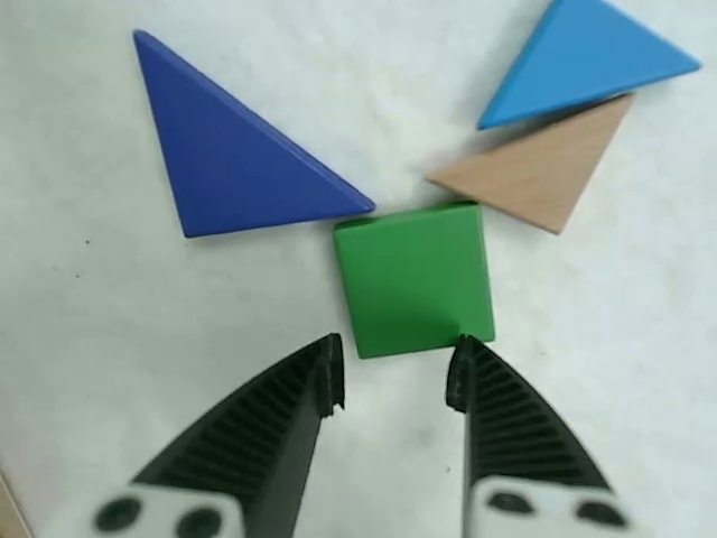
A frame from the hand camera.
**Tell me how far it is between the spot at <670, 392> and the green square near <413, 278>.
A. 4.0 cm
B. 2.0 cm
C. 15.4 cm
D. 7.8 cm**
D

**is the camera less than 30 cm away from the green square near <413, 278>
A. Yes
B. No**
A

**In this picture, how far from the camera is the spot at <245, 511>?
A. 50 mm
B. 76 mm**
B

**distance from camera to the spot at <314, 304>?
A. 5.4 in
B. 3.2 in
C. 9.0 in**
A

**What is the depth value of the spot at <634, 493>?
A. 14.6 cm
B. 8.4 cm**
A

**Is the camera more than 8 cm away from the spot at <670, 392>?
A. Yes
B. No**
A

